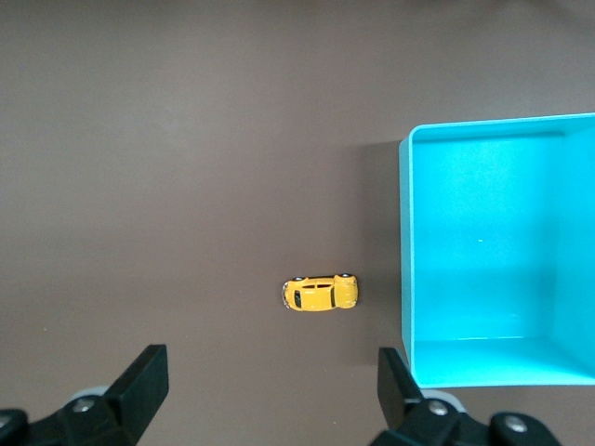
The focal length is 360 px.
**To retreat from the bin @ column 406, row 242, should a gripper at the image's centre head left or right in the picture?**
left

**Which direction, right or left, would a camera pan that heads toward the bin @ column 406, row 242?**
right

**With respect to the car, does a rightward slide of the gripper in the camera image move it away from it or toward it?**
toward it

